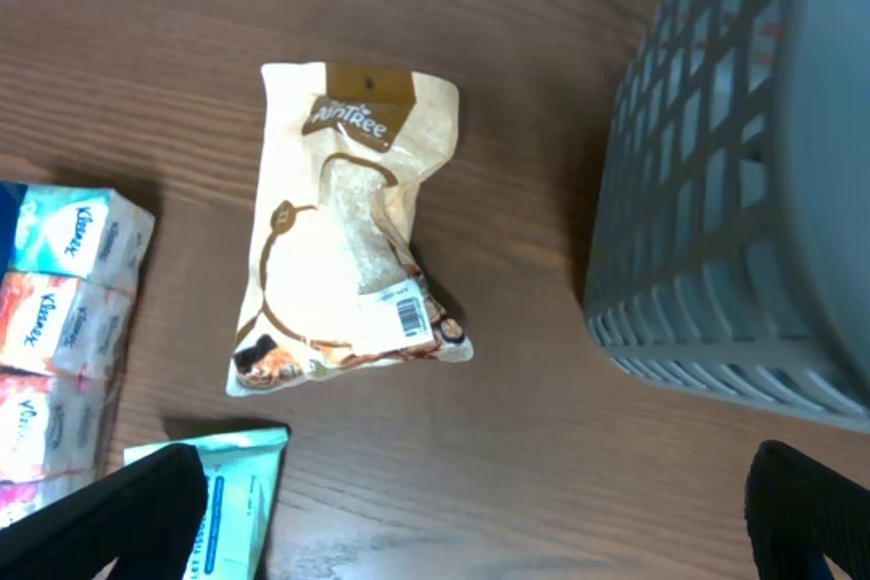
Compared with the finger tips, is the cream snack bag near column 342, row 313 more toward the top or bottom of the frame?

The cream snack bag near column 342, row 313 is nearer the top of the frame than the finger tips.

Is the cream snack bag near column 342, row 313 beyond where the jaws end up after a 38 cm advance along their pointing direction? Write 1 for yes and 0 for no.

0

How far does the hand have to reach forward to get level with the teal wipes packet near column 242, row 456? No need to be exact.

In the pointing direction, the distance still to close between the jaws and the teal wipes packet near column 242, row 456 is 16 cm.

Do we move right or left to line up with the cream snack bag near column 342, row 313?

To grasp the cream snack bag near column 342, row 313, the jaws have to slide left.

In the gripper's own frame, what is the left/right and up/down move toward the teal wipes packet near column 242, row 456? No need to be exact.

The sideways and vertical offset from the gripper's axis to the teal wipes packet near column 242, row 456 is 12 cm to the left and 15 cm down.

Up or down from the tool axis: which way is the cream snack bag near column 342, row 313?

In the tool frame, pointing straight at the cream snack bag near column 342, row 313 requires the gripper to move down.

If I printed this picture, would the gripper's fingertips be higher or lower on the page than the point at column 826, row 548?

The gripper's fingertips are higher in the picture.

